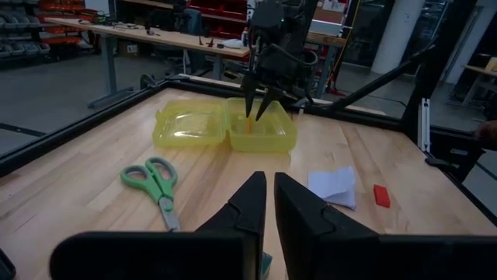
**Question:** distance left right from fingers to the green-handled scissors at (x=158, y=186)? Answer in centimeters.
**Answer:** 14.7 centimeters to the left

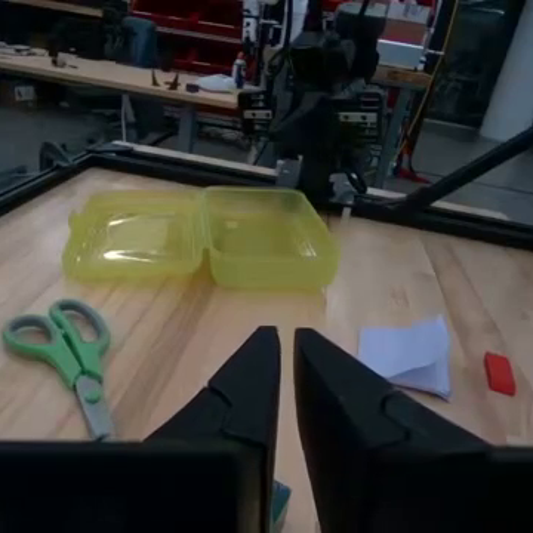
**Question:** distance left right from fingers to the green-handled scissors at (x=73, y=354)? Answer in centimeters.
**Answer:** 14.8 centimeters to the left

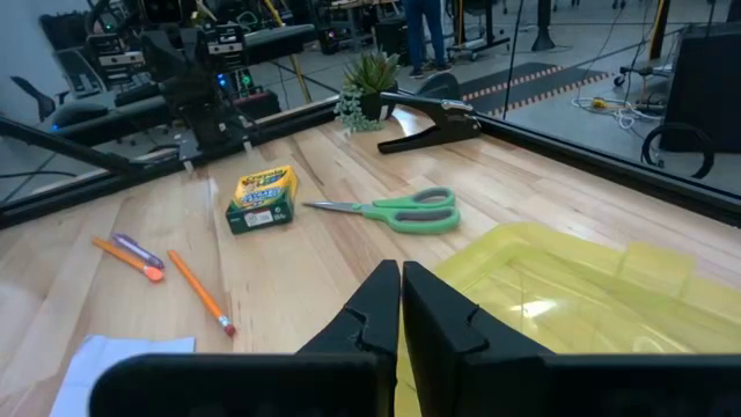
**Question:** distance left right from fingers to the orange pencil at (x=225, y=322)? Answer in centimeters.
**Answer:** 12.6 centimeters to the left

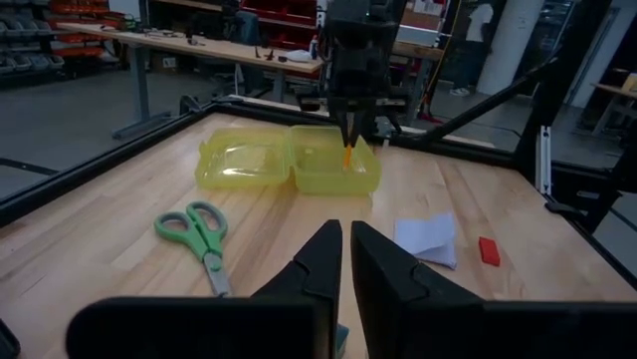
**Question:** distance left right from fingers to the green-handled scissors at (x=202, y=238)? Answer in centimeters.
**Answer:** 14.8 centimeters to the left

